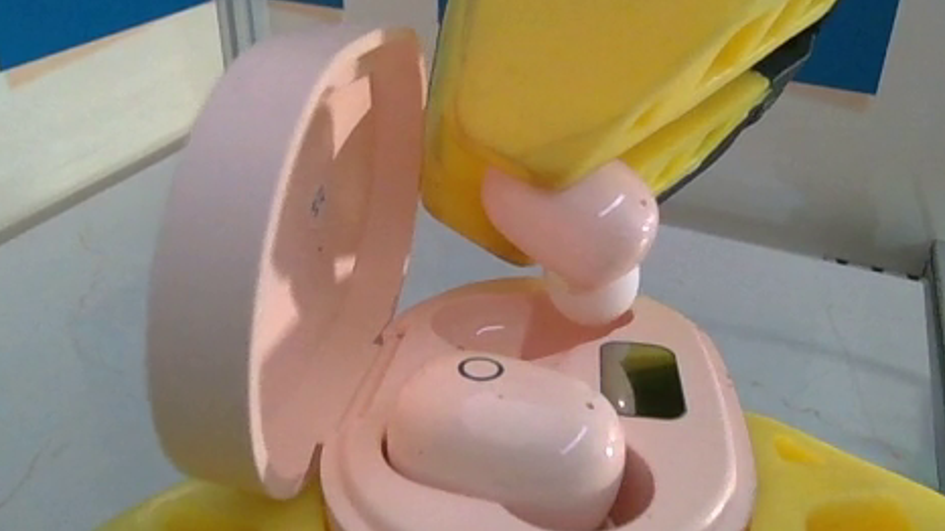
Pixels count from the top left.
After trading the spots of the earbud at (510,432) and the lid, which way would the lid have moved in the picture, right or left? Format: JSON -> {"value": "right"}
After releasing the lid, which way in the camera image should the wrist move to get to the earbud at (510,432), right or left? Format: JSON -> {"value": "right"}
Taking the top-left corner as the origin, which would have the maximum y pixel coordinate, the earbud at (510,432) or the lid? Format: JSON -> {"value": "the earbud"}
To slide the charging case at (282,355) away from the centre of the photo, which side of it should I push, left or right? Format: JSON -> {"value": "right"}
